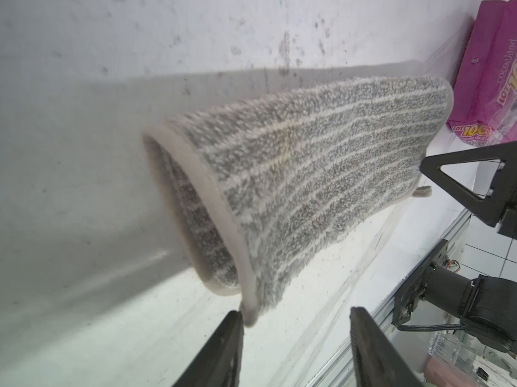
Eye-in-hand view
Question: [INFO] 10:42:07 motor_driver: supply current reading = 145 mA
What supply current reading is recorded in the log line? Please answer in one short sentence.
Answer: The recorded supply current is 145 mA.

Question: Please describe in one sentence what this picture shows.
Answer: A folded grey and white striped cloth lies on a pale, slightly speckled surface, with dark gripper parts at the edges of the view and a pink-purple package in a corner.

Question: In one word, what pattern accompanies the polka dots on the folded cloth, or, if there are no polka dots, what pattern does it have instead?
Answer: Stripes

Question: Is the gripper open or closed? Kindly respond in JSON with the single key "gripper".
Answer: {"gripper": "open"}

Question: how far should the hand go to the side and up or down to be in front of the point at (491, 84)
(Unit: centimetres)
Answer: right by 23.1 and up by 8.1

